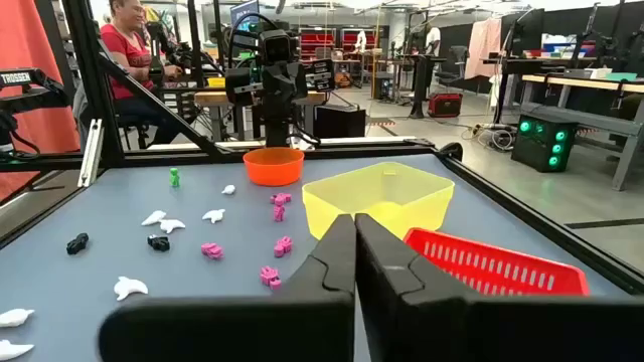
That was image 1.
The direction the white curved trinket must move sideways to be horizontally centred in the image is right.
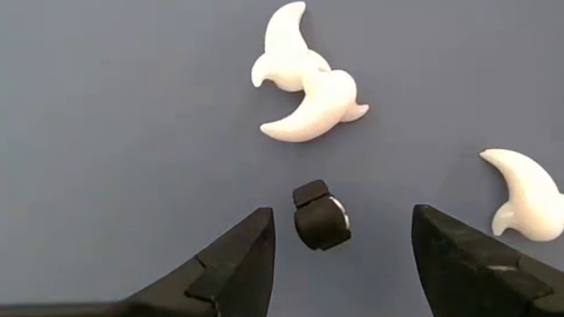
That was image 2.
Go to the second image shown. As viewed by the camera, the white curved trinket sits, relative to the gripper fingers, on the right.
